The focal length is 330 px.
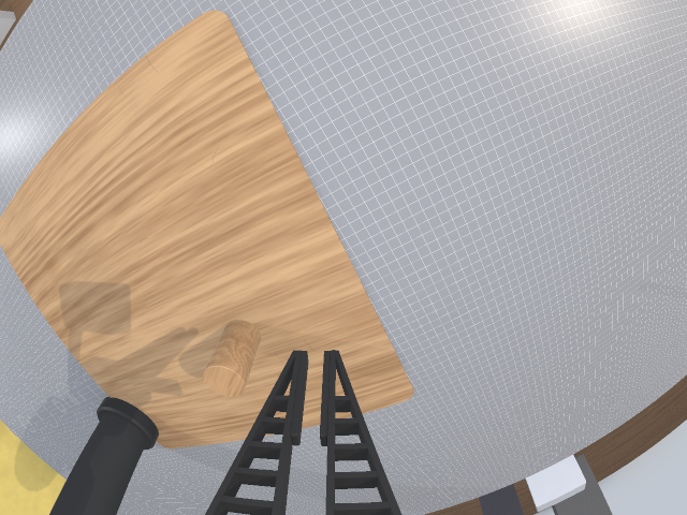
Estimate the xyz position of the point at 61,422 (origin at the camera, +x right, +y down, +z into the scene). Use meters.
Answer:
(-0.495, 0.289, 0.375)

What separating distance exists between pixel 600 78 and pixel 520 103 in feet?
0.28

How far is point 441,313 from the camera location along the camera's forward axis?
0.26 metres

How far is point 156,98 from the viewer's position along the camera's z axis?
185mm

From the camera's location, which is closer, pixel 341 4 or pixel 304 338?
pixel 341 4

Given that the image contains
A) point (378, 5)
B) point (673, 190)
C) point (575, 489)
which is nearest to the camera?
point (378, 5)

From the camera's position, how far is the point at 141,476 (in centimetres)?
42.5

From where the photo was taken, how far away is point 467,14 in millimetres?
163

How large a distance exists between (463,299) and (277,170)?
173 millimetres

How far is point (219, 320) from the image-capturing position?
0.26 meters

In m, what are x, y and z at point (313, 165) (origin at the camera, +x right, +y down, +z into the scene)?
(-0.019, -0.060, 0.209)

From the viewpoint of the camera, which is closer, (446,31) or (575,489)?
(446,31)

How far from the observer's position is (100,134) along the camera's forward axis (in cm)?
19.3

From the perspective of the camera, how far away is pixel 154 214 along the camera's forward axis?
221 mm

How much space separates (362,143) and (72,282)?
0.30 metres

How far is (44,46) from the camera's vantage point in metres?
0.15

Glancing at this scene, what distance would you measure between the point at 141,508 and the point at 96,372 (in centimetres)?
54.2
